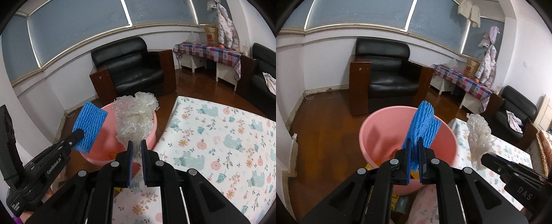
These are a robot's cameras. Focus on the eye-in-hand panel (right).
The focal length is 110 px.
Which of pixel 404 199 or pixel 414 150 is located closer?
pixel 414 150

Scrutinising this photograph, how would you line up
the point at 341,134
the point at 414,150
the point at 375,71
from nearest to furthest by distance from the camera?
the point at 414,150 < the point at 341,134 < the point at 375,71

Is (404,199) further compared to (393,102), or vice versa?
(393,102)

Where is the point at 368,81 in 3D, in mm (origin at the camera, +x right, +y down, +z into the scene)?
(-399, -275, 830)

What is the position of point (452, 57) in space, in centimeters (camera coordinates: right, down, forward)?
(88.9, -130.0, 209.6)

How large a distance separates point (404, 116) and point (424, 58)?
1826mm

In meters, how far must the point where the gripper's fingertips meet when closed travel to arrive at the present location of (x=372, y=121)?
0.156

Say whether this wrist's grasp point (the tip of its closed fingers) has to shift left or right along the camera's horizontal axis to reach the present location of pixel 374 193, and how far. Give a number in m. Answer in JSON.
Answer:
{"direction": "left", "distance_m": 0.022}

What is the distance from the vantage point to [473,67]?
157.8cm

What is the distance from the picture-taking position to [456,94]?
220.2cm

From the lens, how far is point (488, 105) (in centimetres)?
121.9

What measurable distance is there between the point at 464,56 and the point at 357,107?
2.507m

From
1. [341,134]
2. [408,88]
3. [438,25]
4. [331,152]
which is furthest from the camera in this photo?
[438,25]

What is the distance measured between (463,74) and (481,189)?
6.940 feet

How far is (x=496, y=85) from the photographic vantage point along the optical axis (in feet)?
4.915

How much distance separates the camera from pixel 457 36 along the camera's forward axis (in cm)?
181.1

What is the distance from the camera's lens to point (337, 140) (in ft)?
2.210

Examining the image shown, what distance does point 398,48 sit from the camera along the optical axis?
1283 millimetres

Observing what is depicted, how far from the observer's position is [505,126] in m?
1.003

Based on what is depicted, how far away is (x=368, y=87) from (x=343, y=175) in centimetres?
74.4

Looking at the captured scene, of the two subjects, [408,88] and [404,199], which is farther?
[408,88]

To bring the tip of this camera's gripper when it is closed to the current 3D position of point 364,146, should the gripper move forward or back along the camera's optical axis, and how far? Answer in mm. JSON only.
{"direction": "forward", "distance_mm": 39}

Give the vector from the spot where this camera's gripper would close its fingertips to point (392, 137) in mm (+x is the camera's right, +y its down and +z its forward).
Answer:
(-72, 43, 209)

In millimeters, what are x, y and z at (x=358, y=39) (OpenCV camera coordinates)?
(-720, -942, 976)

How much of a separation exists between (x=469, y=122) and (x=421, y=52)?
1.899 meters

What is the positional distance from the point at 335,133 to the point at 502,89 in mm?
2503

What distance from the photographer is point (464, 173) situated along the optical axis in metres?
0.060
